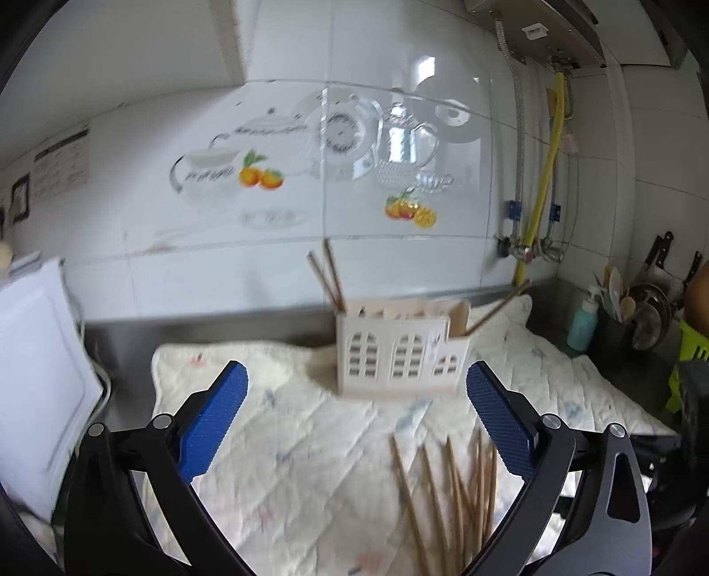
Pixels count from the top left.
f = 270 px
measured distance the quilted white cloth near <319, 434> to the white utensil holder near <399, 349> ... 156 mm
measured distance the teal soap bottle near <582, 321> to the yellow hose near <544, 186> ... 323 mm
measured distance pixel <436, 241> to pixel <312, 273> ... 228 mm
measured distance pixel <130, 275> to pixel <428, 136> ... 546 mm
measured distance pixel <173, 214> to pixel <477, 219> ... 531 mm
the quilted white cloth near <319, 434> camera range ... 317 mm
